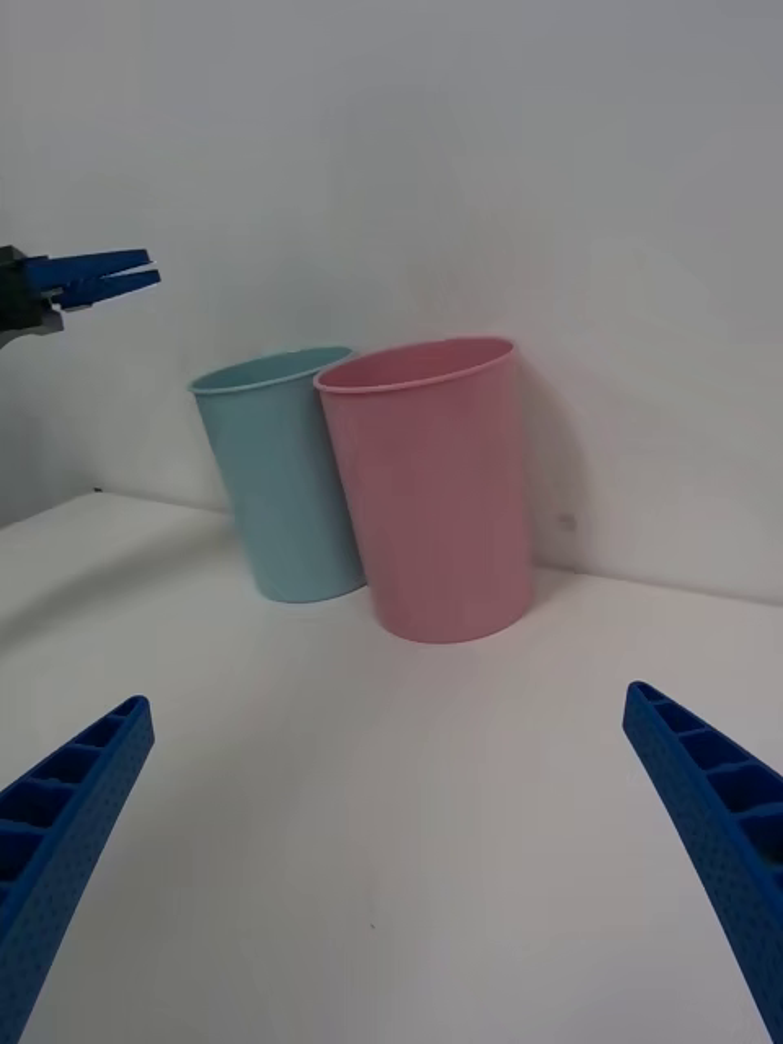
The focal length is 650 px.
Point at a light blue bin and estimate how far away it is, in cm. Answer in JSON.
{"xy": [269, 441], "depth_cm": 55.9}
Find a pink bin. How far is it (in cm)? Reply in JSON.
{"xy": [431, 465], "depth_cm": 46.4}
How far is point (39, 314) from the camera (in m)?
0.496
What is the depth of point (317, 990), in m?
0.306
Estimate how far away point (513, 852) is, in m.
0.352
